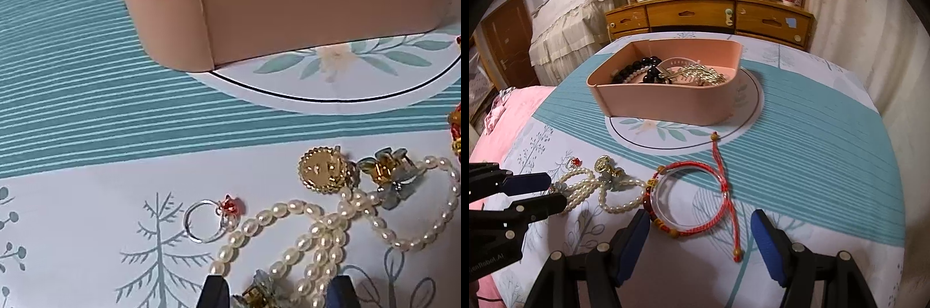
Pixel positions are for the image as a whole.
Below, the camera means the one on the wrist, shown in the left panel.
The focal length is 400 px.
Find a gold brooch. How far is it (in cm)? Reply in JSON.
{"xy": [325, 170], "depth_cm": 15.8}
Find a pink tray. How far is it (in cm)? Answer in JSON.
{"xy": [326, 20], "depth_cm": 17.1}
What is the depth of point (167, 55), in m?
0.173
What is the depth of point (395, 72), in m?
0.183
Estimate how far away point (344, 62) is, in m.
0.184
